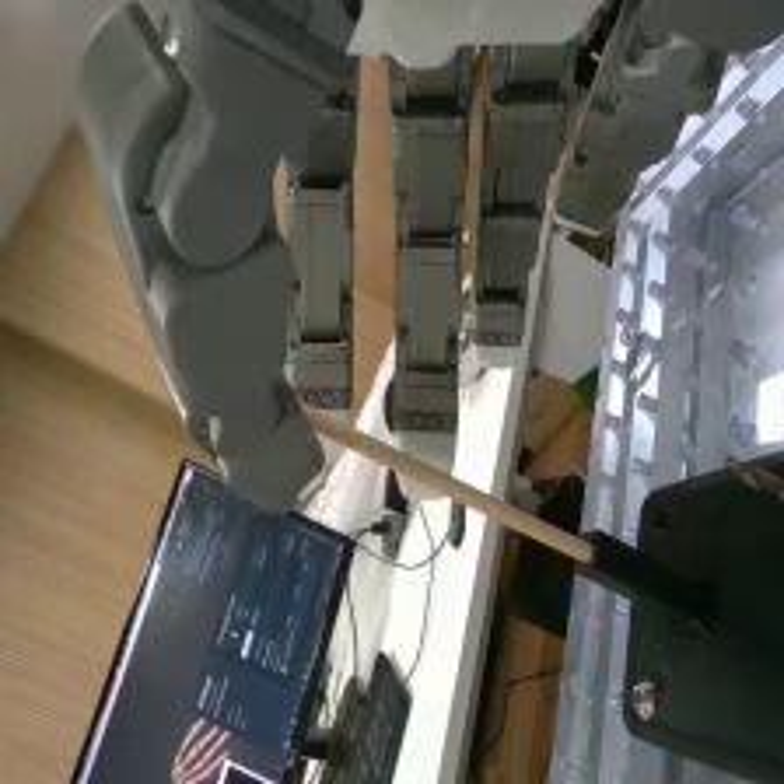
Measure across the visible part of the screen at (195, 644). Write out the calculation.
True size ≈ 33.2 cm
Edge pixels: (126, 620), (317, 688)
Size in pixels = √((317 − 126)² + (688 − 620)²) = 203 px
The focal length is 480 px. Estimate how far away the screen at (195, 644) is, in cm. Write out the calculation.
Depth = focal length × true size ÷ size in pixels = 480 × 33.2 ÷ 203 = 78.5 cm
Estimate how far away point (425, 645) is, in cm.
59.9
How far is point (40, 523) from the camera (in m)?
2.249
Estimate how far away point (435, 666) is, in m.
0.546
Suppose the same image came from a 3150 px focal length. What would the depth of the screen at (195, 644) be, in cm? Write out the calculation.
Depth = focal length × true size ÷ size in pixels = 3150 × 33.2 ÷ 203 = 515.2 cm
